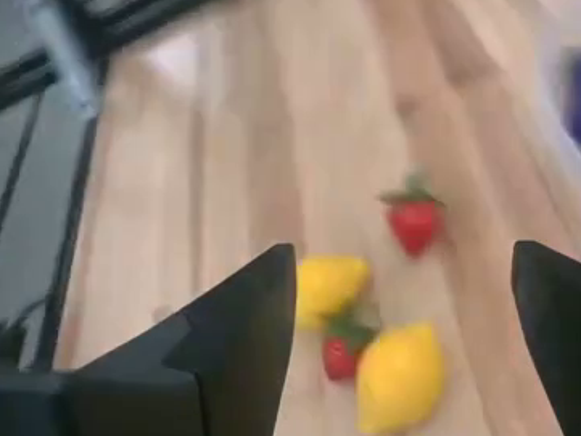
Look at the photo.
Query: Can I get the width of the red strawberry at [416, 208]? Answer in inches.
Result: It measures about 1.3 in.
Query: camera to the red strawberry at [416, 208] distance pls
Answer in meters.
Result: Around 0.317 m.
